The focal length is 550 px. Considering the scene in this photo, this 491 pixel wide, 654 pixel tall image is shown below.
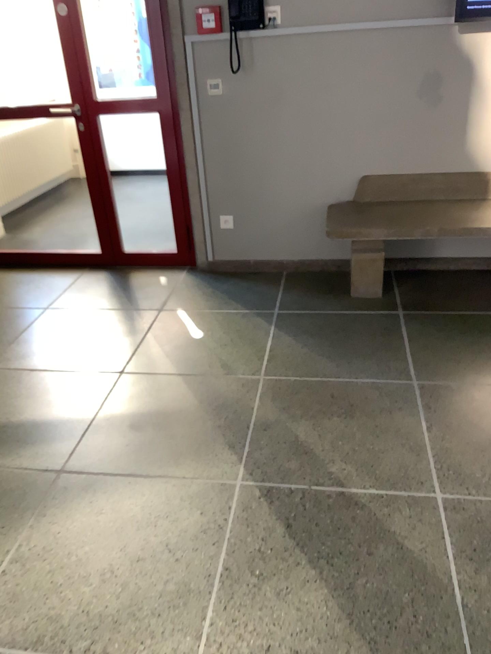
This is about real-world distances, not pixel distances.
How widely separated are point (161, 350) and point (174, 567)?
1328 mm

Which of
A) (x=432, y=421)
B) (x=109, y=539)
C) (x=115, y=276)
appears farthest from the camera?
(x=115, y=276)

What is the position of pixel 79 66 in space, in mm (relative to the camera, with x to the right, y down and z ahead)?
(-1017, -1575, 3350)

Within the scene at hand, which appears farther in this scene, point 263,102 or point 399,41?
point 263,102

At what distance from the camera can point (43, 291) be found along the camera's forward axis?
3625 millimetres

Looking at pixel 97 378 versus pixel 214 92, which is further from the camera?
pixel 214 92

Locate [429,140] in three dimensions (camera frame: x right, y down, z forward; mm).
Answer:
(1058, -1068, 3182)

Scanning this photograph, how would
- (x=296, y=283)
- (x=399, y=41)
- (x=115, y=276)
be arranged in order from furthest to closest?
(x=115, y=276), (x=296, y=283), (x=399, y=41)

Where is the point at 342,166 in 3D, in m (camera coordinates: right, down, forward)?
(0.58, -0.96, 3.33)

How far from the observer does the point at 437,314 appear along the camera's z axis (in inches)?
118

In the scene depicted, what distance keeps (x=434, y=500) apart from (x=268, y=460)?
60 centimetres

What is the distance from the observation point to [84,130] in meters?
3.52

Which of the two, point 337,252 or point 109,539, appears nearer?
point 109,539

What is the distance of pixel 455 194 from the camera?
10.7 ft

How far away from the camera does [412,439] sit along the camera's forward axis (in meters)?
2.14

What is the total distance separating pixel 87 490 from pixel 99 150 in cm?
239

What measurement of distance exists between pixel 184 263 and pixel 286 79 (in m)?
1.36

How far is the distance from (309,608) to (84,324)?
2.10m

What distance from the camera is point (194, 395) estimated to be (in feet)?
8.16

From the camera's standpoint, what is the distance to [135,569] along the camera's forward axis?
1.69m

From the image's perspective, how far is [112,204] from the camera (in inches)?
153

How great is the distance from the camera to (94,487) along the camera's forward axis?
2.01 m

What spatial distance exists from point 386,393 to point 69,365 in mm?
1551
